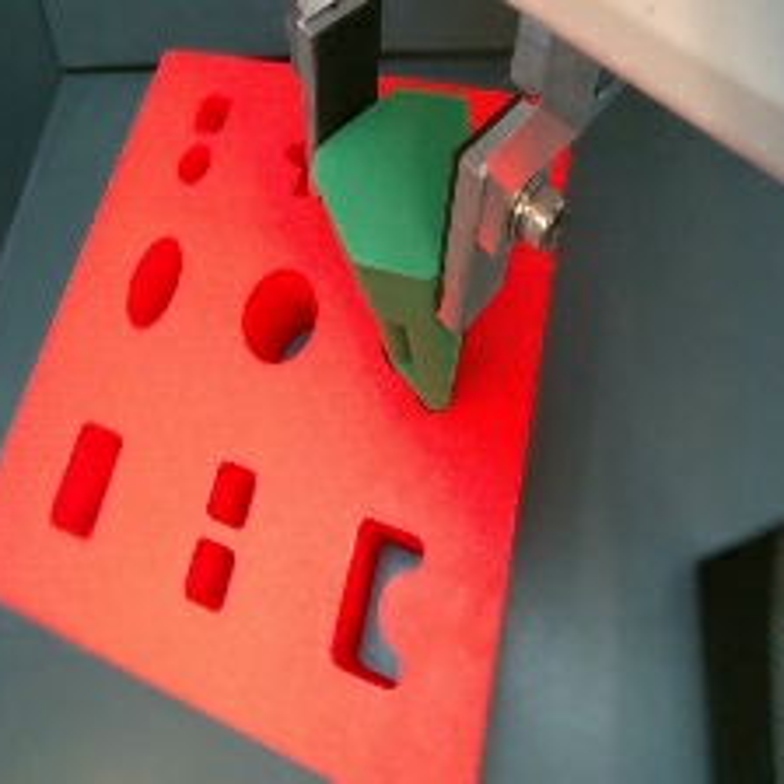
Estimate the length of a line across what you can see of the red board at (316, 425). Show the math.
Actual size ~ 22.5 cm
Edge pixels: (58, 321), (515, 506)
Size in pixels = sqrt((515 - 58)**2 + (506 - 321)**2) = 493 px
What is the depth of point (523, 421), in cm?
21.2
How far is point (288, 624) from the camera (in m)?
0.205
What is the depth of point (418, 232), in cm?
13.2
